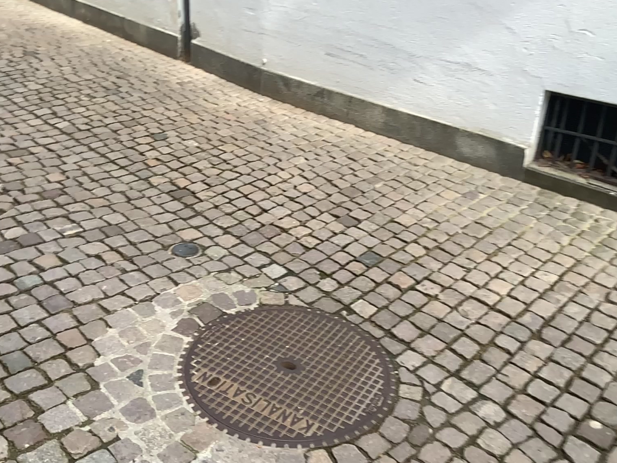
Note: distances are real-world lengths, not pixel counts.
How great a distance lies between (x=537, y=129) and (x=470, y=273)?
1113mm

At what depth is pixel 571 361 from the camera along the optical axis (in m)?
2.29

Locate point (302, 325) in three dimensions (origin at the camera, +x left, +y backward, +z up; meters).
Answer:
(0.02, -2.43, -0.35)

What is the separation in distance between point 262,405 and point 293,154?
202cm

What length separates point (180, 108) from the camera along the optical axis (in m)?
4.41

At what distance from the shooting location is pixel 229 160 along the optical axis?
368 centimetres

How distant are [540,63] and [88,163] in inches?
95.9

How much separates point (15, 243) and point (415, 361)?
5.55 feet

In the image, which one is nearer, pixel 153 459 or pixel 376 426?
pixel 153 459

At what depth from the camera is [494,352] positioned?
2338mm

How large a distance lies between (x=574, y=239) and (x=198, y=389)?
1.91m

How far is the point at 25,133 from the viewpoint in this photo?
3.85m

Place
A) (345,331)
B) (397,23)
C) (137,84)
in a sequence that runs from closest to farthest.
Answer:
(345,331) → (397,23) → (137,84)

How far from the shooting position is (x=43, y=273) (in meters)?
2.53

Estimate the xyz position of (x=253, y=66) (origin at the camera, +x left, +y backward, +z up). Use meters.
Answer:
(0.40, -4.75, 1.21)

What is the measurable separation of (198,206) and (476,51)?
5.69 feet

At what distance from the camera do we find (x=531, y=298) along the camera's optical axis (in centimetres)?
263

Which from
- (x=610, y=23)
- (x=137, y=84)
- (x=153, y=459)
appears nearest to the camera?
(x=153, y=459)

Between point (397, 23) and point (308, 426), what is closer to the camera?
point (308, 426)

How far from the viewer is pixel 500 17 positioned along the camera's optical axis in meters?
3.40

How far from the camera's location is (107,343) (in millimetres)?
2205

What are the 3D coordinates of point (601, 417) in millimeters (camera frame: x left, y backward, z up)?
(-945, -2064, -598)
